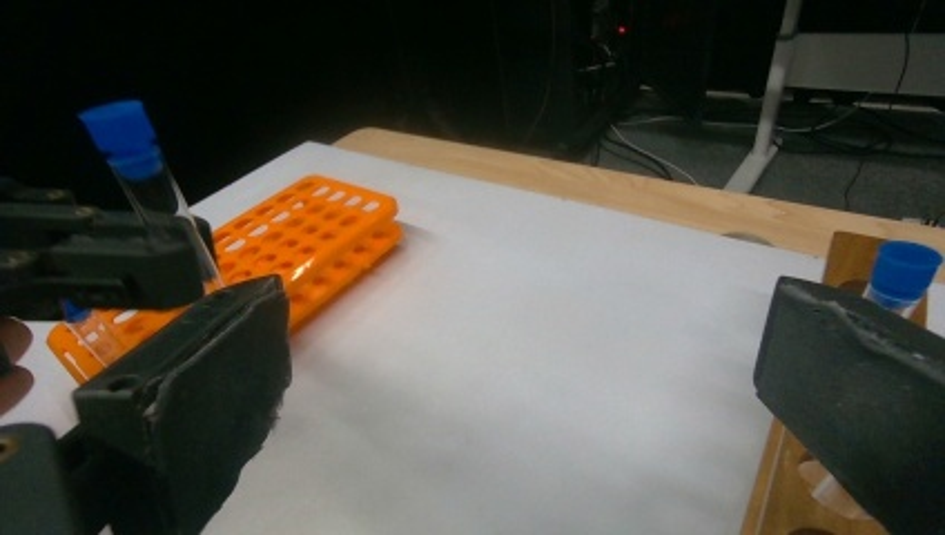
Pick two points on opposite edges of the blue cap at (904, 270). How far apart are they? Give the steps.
Real span ≈ 2.0 cm
Endpoints: (896, 298), (914, 243)
Apparent span = √((914 - 896)² + (298 - 243)²) = 58 px
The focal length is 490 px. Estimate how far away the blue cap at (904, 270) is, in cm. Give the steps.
Depth = focal length × real span / apparent span = 490 × 2.0 / 58 = 16.9 cm
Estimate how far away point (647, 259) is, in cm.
36.6
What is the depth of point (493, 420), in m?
0.280
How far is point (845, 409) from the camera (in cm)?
6.9
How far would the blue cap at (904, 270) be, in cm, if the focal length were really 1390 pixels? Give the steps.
Depth = focal length × real span / apparent span = 1390 × 2.0 / 58 = 47.9 cm
